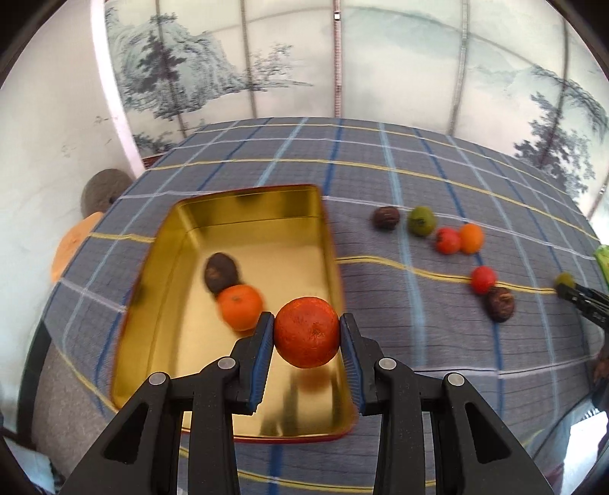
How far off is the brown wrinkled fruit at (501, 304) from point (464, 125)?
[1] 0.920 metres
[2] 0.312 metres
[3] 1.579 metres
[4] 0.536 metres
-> 1
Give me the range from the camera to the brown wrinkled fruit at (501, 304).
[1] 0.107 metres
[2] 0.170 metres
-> 2
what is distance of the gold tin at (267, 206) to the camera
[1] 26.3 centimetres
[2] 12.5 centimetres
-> 1
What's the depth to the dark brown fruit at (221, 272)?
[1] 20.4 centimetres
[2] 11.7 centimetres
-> 1
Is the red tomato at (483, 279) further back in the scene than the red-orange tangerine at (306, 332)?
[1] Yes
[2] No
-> 1
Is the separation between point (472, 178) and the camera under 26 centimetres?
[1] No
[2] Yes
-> 1
